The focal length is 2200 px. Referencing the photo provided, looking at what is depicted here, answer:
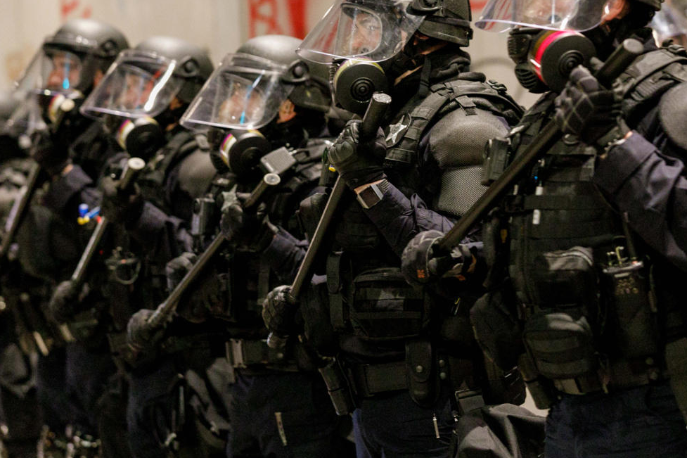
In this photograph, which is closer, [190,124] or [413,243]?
[413,243]

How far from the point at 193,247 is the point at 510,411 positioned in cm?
306

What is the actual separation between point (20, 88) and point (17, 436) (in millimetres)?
2153

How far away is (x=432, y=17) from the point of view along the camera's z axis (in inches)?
261

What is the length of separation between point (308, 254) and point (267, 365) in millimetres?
1278

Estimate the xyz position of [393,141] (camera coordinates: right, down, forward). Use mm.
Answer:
(140, -246, 6150)

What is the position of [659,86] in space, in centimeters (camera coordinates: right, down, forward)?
(69, -31, 478)

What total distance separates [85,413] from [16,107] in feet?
13.7

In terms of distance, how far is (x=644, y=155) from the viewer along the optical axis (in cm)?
448

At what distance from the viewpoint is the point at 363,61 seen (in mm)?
6497

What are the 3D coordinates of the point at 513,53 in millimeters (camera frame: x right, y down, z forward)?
(429, -443, 5536)

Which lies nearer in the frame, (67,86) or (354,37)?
(354,37)

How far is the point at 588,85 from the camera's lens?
175 inches

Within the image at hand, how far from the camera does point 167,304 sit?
840cm

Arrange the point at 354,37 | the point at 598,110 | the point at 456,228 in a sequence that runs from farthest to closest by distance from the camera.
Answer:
the point at 354,37 > the point at 456,228 > the point at 598,110

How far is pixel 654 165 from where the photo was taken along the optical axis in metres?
4.48

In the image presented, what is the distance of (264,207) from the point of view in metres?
7.54

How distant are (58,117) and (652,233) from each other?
7078 mm

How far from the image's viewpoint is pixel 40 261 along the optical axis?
1119 centimetres

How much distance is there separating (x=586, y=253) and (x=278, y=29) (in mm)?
8014

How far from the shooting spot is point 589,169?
481 centimetres

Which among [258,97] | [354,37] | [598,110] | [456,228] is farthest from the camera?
[258,97]
